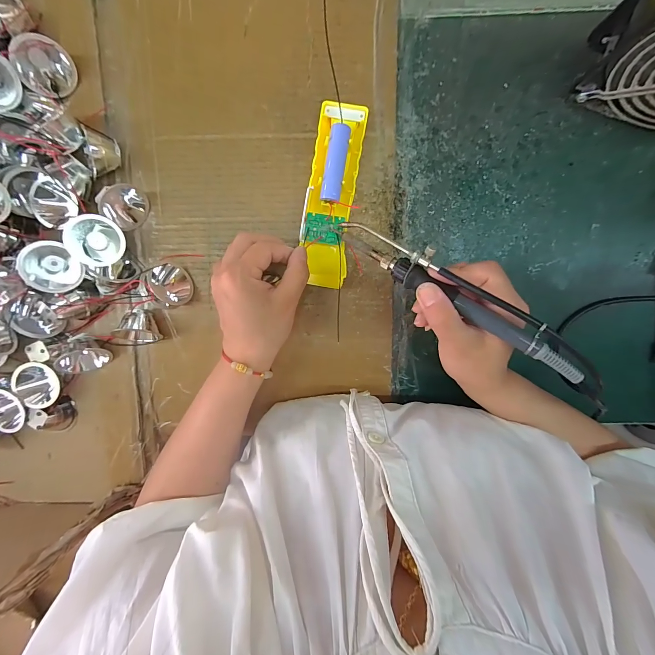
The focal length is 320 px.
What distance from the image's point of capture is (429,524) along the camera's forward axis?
0.196m

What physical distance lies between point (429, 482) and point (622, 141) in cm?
34.5

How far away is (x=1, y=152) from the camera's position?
10.42 inches

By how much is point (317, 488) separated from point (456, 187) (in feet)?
0.960

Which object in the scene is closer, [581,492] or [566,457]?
[581,492]

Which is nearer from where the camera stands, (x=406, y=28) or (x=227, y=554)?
(x=227, y=554)

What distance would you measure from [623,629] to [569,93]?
0.376 metres

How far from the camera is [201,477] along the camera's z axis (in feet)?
0.903

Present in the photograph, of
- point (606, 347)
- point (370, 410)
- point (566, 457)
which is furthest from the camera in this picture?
point (606, 347)

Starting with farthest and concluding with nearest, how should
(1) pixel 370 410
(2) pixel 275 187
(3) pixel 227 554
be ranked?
(2) pixel 275 187
(1) pixel 370 410
(3) pixel 227 554

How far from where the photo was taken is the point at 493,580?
0.544 ft

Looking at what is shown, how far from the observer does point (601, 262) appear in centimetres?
30.9

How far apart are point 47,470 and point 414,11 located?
55.6 centimetres

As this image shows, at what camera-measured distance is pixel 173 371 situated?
0.339 m

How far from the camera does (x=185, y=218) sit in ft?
1.031

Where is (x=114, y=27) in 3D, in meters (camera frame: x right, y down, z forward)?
(-0.189, -0.266, 0.284)

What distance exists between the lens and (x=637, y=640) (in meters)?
0.138

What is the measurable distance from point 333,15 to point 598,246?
1.050 feet

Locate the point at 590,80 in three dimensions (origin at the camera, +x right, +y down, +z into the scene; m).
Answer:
(0.214, -0.201, 0.261)

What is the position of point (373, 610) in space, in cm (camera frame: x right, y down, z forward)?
(2.3, 14.1, 15.9)

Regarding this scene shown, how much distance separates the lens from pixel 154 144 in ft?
0.995

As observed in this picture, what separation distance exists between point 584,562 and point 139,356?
0.374m

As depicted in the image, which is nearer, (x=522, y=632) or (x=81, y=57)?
(x=522, y=632)
